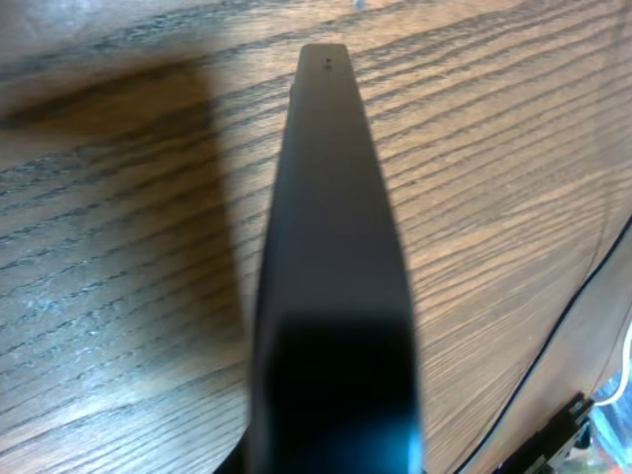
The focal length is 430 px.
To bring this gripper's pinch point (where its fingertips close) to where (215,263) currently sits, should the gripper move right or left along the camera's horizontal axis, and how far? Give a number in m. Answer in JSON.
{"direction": "left", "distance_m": 0.034}

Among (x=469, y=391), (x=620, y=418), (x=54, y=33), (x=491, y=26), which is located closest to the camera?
(x=54, y=33)

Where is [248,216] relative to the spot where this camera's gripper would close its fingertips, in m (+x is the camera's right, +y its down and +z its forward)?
(-0.023, -0.040, 0.039)

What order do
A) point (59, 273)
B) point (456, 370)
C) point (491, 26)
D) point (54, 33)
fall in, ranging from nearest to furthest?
point (54, 33) < point (59, 273) < point (491, 26) < point (456, 370)

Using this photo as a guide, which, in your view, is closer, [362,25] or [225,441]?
[362,25]

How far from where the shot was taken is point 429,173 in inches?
6.86

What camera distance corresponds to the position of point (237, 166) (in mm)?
124

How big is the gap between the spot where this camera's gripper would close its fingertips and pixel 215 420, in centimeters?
9.1

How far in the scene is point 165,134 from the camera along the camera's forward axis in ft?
0.357

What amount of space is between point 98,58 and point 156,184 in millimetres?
32

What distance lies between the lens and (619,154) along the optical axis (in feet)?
0.912

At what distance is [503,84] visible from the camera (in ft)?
0.579

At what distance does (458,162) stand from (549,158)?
0.079 meters

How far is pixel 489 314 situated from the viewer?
0.270 m

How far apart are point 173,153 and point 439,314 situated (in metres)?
0.171

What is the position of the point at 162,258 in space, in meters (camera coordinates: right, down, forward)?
(-0.044, 0.006, 0.124)

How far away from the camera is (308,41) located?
0.119m

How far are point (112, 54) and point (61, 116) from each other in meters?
0.018

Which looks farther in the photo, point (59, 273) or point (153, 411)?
point (153, 411)

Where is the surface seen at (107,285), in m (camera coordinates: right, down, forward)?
(-0.057, 0.013, 0.118)

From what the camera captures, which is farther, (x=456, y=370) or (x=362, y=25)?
(x=456, y=370)

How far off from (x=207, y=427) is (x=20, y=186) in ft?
0.369

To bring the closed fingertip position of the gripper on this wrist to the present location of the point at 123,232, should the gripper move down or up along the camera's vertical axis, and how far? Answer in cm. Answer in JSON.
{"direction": "up", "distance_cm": 3.5}

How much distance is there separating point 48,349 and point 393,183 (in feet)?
0.406

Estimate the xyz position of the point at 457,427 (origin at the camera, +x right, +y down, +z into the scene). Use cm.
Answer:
(11.2, 15.0, 33.2)

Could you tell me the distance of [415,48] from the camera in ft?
0.465

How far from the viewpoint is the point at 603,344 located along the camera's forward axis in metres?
0.505
